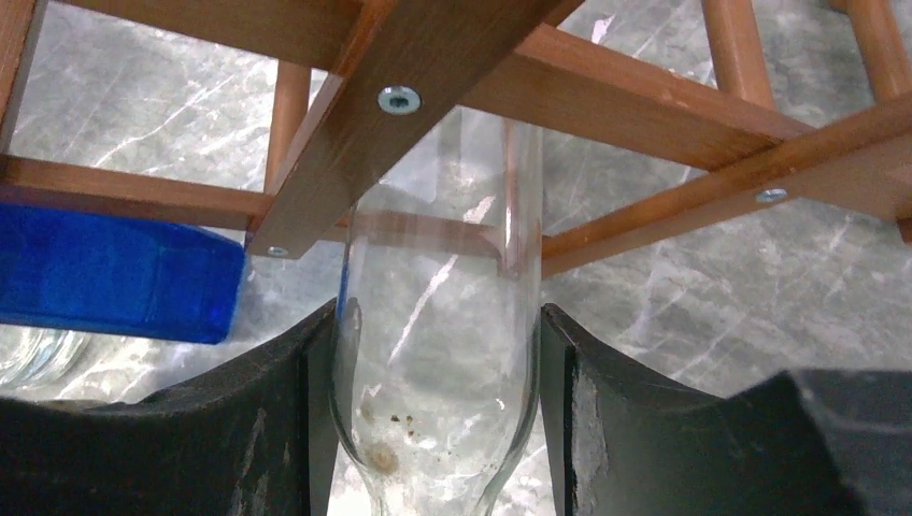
Q1. how far the wine rack at pixel (x=430, y=43) from gripper fingers
A1. About 9.7 centimetres.

